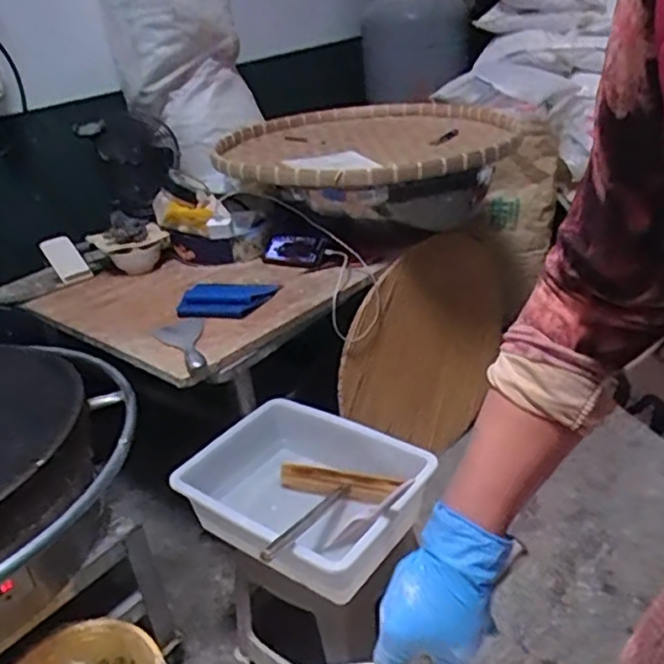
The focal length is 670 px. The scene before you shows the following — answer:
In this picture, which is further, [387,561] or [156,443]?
[156,443]

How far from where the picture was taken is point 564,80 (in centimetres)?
205.4

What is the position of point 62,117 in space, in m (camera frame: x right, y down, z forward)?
(-0.665, -0.530, 1.656)

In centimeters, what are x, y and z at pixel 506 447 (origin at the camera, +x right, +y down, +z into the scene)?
(12.2, 8.1, 47.1)

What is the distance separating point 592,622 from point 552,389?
3.323ft

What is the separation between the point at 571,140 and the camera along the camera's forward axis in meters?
2.034

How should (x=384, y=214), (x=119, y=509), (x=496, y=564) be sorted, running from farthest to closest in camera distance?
1. (x=119, y=509)
2. (x=384, y=214)
3. (x=496, y=564)

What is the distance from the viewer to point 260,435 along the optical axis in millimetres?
1216

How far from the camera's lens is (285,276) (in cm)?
140.8

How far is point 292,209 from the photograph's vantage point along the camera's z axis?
158.9 cm

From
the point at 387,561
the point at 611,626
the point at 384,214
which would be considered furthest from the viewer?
the point at 384,214

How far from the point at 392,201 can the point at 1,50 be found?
789mm

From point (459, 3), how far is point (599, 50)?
72.8 centimetres

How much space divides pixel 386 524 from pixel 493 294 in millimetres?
1043

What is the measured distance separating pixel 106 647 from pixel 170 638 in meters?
0.208

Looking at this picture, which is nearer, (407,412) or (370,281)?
(370,281)

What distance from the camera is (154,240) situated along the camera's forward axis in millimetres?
1519

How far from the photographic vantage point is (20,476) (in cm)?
88.0

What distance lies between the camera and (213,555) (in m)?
1.500

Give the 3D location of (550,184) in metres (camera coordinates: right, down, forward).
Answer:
(0.682, -0.459, 2.090)

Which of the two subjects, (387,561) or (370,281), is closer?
(387,561)

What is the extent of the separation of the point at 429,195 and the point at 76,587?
1.016 m

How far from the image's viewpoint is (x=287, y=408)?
124.3 centimetres
